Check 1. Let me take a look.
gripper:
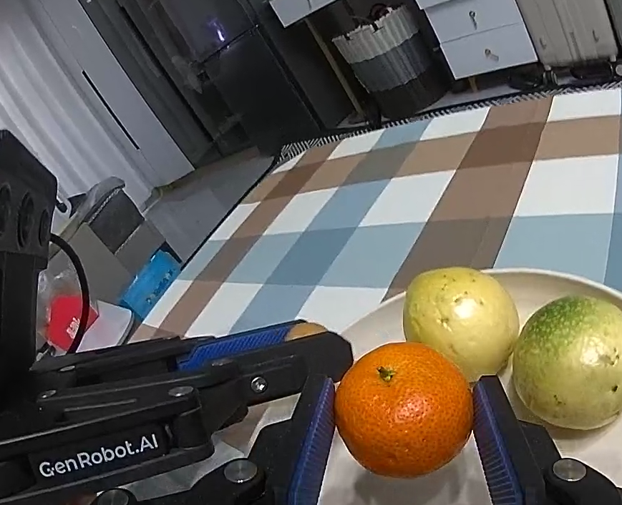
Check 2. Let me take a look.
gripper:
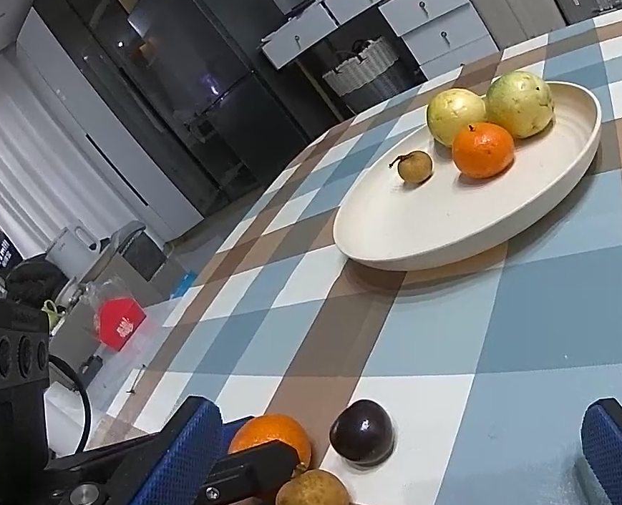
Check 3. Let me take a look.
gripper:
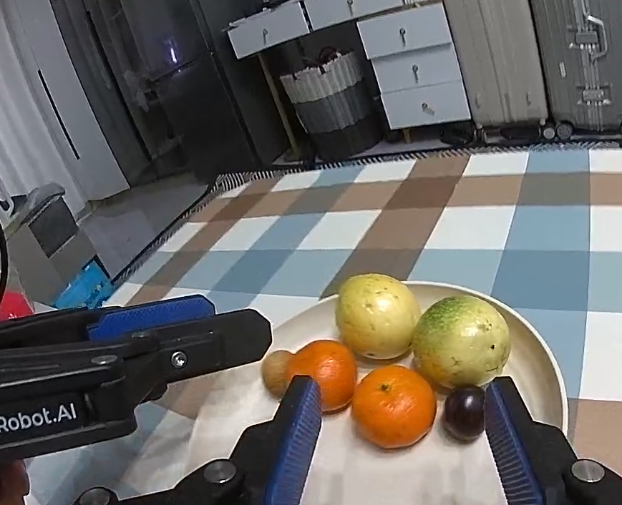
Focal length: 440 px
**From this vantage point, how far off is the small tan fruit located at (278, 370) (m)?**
Looking through the camera, the small tan fruit located at (278, 370) is about 0.254 metres away.

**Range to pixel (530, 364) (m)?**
The depth at pixel (530, 364) is 0.196 metres.

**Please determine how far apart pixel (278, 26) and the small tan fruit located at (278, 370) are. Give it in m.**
distance from pixel (278, 26) to the small tan fruit located at (278, 370) is roughly 1.807 metres

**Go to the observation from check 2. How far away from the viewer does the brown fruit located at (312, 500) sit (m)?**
The distance between the camera and the brown fruit located at (312, 500) comes out to 0.145 metres.

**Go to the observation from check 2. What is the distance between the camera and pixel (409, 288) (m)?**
Measured from the camera, pixel (409, 288) is 0.246 metres away.

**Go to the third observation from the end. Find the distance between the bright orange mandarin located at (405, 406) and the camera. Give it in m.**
The bright orange mandarin located at (405, 406) appears at a camera distance of 0.107 metres.

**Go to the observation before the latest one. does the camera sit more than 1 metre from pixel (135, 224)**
yep

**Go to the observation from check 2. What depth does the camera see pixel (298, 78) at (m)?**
The range from the camera to pixel (298, 78) is 2.286 metres.

